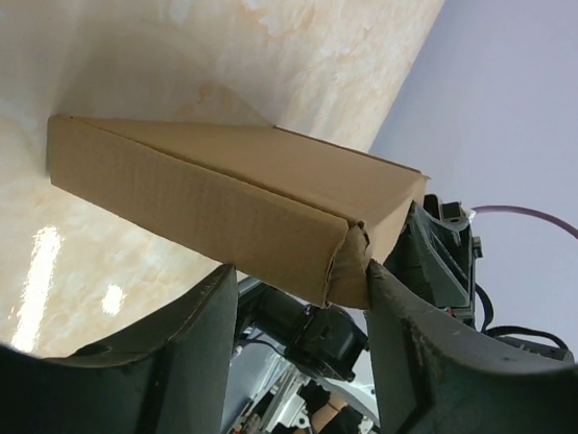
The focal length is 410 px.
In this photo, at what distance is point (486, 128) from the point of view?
2.269 ft

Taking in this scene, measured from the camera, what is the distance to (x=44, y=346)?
0.772 feet

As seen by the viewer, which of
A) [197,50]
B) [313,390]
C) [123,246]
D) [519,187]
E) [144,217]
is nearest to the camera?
[144,217]

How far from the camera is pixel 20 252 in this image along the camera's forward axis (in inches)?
7.36

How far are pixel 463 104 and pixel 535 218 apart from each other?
0.230 meters

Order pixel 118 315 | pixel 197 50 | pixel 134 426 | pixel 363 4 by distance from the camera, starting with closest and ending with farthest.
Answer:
pixel 134 426 → pixel 197 50 → pixel 118 315 → pixel 363 4

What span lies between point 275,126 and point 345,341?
11.68 inches

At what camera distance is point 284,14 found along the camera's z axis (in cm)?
27.1

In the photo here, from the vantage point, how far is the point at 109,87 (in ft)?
0.594

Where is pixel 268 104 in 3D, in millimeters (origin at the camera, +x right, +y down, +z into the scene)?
(-16, -87, 318)

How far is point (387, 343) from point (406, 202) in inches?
4.52

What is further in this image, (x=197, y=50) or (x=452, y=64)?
(x=452, y=64)

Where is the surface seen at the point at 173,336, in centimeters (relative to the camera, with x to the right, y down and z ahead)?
(-2.3, 2.4, 8.2)

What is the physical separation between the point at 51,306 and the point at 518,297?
2.389 feet

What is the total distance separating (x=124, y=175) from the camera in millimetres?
157

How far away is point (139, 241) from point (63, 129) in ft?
0.367

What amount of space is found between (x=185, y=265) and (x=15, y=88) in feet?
0.689

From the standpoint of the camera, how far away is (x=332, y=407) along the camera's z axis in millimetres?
1484

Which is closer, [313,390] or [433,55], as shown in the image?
[433,55]

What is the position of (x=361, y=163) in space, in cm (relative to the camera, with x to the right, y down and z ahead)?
(4.4, -3.3, 24.9)

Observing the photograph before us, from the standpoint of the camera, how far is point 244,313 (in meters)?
0.523

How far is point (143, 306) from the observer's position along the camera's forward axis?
1.022 ft

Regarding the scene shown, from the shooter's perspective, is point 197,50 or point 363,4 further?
point 363,4
